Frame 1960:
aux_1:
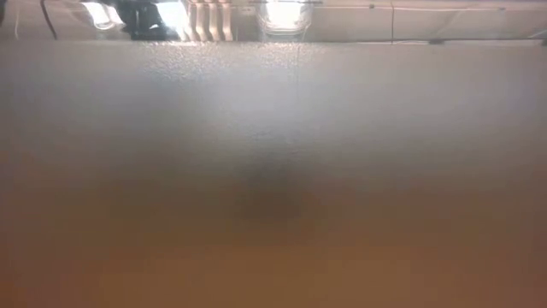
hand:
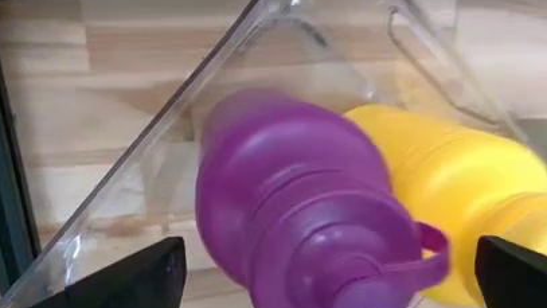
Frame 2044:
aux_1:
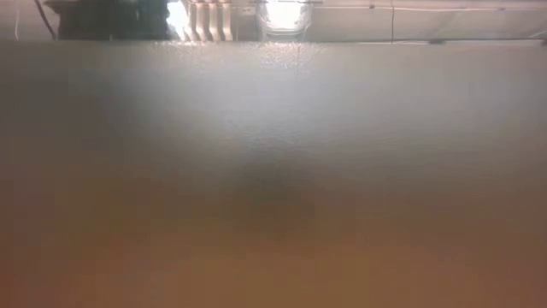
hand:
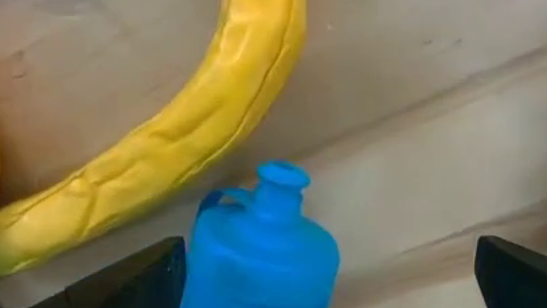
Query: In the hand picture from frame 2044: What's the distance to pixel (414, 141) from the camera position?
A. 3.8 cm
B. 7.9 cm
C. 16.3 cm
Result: C.
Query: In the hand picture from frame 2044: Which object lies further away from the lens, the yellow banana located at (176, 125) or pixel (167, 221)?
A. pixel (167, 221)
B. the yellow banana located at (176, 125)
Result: A.
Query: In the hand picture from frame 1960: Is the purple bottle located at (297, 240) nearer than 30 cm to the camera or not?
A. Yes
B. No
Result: A.
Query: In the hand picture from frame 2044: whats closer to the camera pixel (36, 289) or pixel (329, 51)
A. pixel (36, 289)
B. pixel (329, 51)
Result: B.
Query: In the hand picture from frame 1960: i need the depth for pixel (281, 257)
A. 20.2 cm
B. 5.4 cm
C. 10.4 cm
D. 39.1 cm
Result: C.
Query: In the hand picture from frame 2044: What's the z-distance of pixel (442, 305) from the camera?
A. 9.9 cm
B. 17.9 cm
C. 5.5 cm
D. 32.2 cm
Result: B.
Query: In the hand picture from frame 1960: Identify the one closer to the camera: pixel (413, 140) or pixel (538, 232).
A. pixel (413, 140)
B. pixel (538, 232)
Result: B.
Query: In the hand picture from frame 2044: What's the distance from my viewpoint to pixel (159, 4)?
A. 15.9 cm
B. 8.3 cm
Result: A.
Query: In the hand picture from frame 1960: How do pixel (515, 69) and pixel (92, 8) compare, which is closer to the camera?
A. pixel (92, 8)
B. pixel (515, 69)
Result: A.
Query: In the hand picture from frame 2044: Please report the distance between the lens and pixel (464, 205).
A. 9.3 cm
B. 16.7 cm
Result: B.
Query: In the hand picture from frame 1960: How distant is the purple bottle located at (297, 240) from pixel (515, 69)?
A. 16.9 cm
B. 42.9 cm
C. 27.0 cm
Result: C.
